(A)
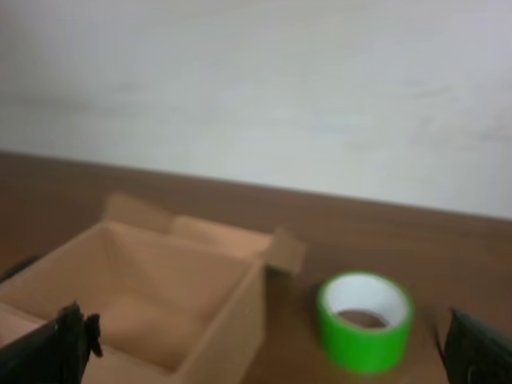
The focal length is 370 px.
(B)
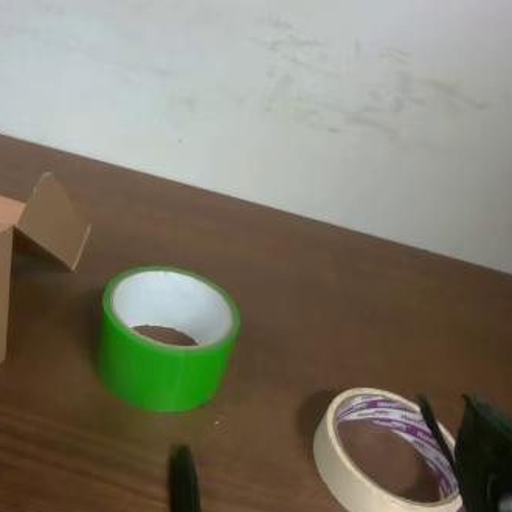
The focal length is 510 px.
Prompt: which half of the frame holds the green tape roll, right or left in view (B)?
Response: left

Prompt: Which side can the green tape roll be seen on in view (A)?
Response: right

